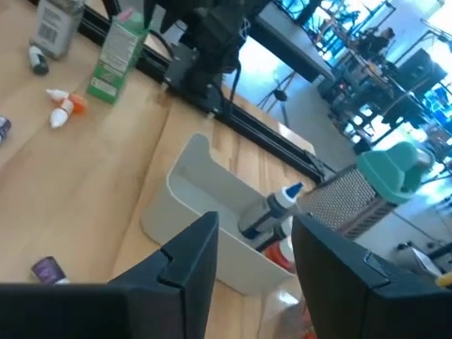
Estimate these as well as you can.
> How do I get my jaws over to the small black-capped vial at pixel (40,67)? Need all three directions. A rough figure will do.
Approximately 27 centimeters to the left, 4 centimeters up and 33 centimeters forward.
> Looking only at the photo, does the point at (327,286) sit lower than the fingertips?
Yes.
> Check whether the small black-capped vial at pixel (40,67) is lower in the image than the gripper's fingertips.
No.
